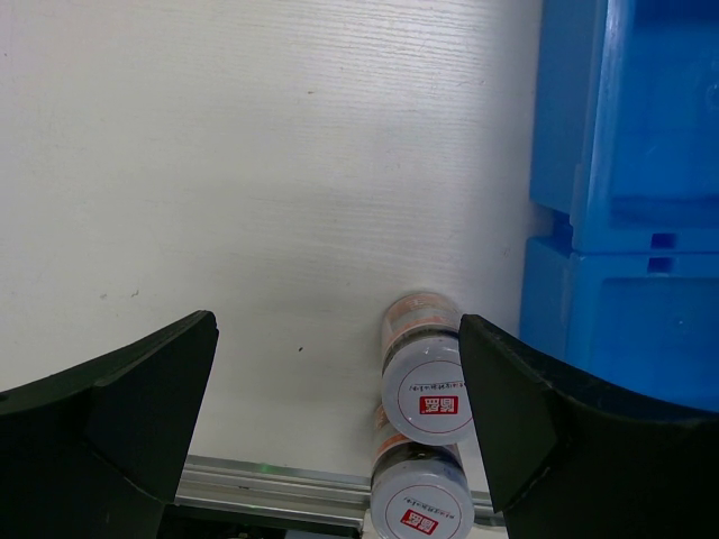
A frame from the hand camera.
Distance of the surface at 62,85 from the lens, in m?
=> about 0.296 m
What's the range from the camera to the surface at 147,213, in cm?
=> about 31.6 cm
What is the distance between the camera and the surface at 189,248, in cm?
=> about 32.1 cm
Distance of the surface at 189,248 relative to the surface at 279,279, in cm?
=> about 6.9 cm
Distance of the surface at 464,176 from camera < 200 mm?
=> no
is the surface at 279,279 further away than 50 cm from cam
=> no
